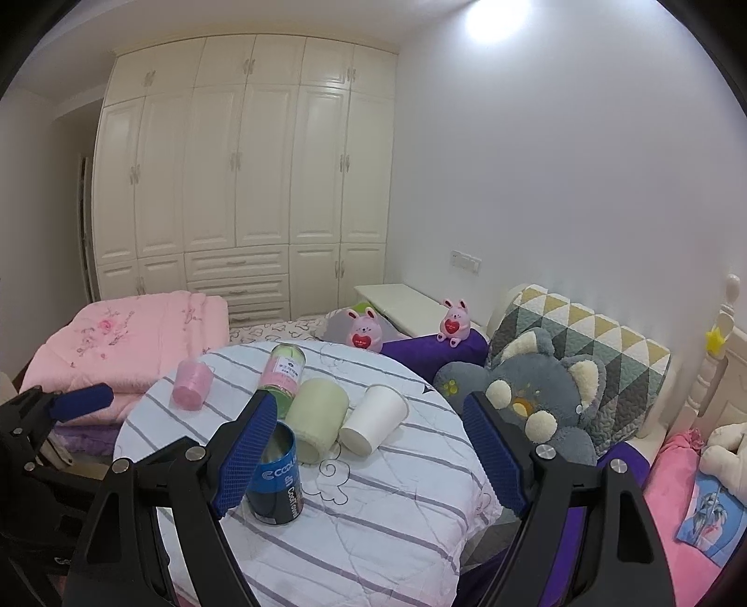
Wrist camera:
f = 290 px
Is pulling the grey plush toy to the right in the photo a way to move it away from the white cup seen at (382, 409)? Yes
First claim: the grey plush toy is nearer the camera than the white cup. Second claim: the white cup is nearer the camera than the grey plush toy. Which is true, the second claim or the first claim? The second claim
To stop the grey plush toy from being pushed sideways into the white cup, which side of the grey plush toy should a stopper go on, right or left, as the camera sees it? Left
Using a heat-style depth colormap where near is light and far is dark, would the white cup or the grey plush toy be the lighter patch? Answer the white cup or the grey plush toy. The white cup
